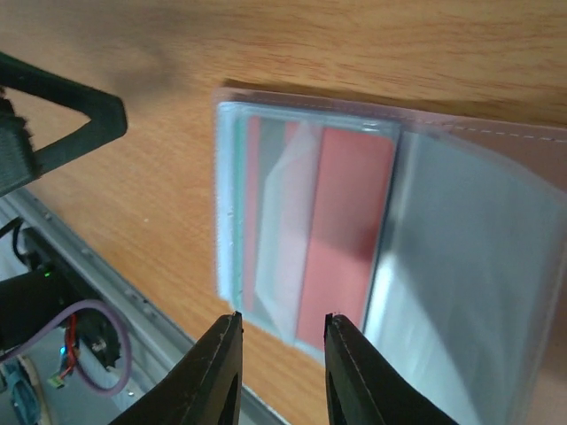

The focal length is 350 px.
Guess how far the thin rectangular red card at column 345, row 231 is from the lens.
about 0.113 m
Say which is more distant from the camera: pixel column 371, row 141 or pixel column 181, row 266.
pixel column 181, row 266
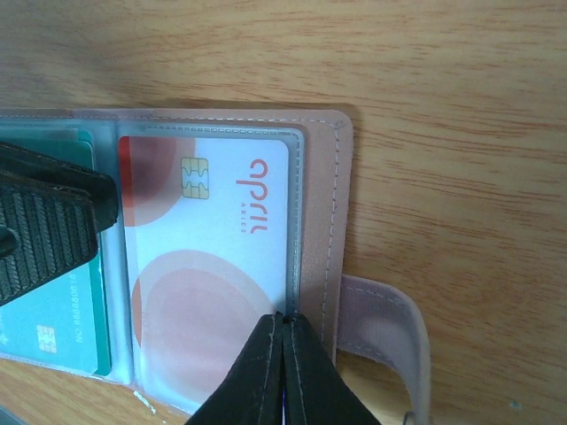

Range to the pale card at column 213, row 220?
about 0.096 m
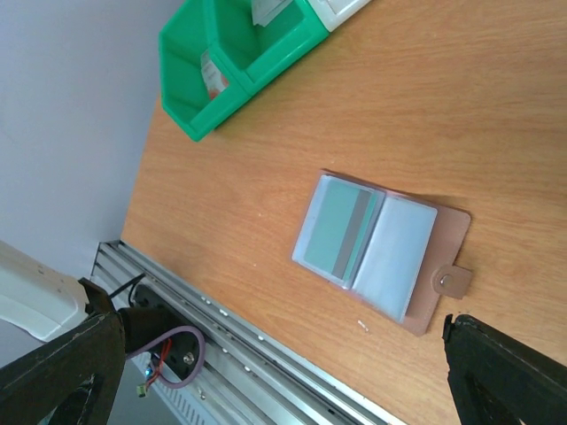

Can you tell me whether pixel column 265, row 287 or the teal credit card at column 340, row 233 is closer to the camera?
the teal credit card at column 340, row 233
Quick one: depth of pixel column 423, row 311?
about 0.275 m
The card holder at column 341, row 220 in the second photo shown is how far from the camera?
about 0.086 m
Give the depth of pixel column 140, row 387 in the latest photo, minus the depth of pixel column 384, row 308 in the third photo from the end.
0.350 m
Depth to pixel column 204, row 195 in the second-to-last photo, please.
about 0.095 m
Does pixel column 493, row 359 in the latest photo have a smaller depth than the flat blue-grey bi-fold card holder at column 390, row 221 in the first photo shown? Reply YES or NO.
YES
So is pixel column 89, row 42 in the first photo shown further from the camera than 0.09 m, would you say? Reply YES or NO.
YES
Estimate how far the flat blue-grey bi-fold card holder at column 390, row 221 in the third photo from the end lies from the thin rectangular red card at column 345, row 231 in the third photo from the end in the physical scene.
about 0.015 m
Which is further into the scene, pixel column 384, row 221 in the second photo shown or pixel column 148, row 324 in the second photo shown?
pixel column 148, row 324 in the second photo shown
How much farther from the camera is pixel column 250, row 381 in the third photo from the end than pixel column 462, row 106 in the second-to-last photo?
0.122 m
